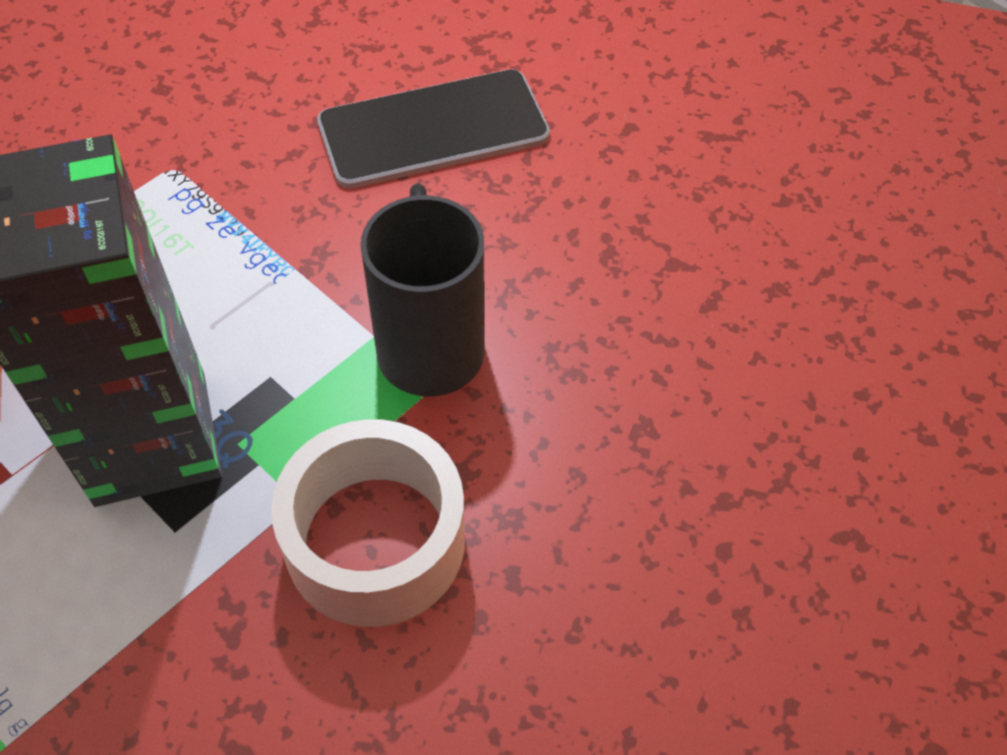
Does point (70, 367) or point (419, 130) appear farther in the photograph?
point (419, 130)

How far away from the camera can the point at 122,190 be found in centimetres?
49.6

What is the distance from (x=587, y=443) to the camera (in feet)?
2.136

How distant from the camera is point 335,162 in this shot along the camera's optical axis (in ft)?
2.481

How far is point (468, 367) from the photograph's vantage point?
65.7cm

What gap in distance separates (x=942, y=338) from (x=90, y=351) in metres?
0.494

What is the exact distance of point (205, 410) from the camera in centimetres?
62.5

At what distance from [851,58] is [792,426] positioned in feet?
1.073

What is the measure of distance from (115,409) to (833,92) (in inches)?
21.53

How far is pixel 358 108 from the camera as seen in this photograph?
0.784 meters

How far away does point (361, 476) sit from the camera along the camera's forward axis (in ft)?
2.067

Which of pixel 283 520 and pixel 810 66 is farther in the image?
pixel 810 66

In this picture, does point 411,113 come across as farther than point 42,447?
Yes

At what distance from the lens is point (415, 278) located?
2.200 ft

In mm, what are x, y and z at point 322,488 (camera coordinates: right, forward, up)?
(-99, 614, -60)

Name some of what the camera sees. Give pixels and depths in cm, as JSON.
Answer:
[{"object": "mug", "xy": [429, 319], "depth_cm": 60.1}]

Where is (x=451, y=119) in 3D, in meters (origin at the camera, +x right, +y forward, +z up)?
(-0.036, 0.780, 0.179)

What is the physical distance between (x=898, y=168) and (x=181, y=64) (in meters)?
0.514
